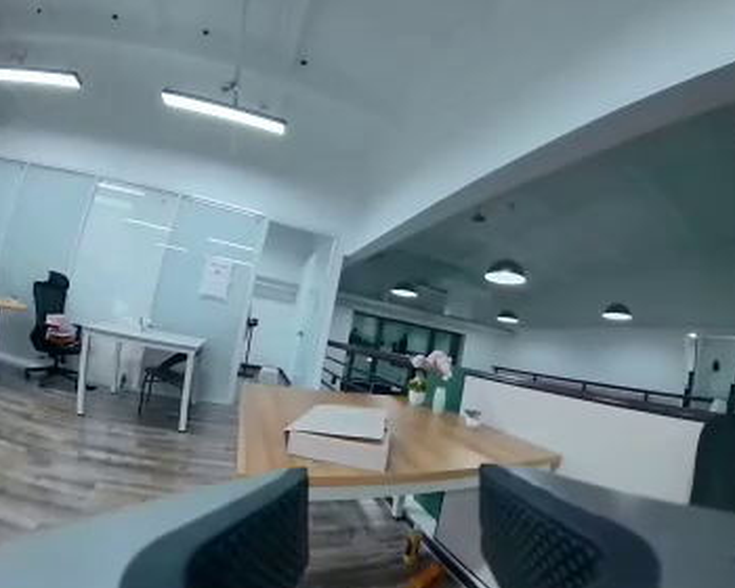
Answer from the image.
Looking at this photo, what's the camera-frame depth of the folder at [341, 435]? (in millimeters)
698 millimeters

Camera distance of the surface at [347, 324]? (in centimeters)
611.5 centimeters

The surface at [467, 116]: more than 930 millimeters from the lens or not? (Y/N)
Y

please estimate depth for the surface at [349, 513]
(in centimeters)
165.3 centimeters

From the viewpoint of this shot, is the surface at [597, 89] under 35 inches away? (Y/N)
N

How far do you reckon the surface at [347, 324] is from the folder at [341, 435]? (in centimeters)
543.3 centimeters

